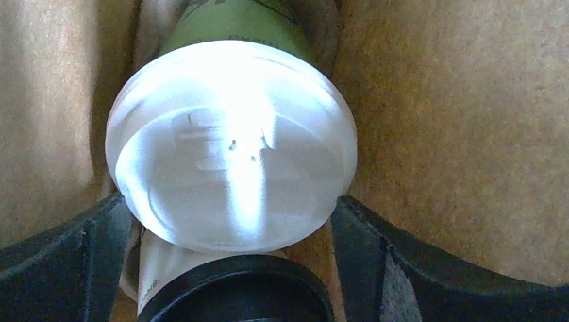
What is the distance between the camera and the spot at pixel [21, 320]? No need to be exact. Approx. 73 millimetres
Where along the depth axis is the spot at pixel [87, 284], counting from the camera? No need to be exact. Approx. 104 millimetres
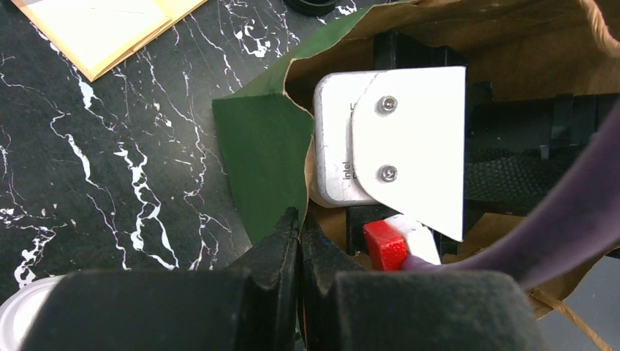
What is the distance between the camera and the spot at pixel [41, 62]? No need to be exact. Approx. 315 millimetres
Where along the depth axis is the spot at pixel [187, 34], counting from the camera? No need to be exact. Approx. 352 millimetres
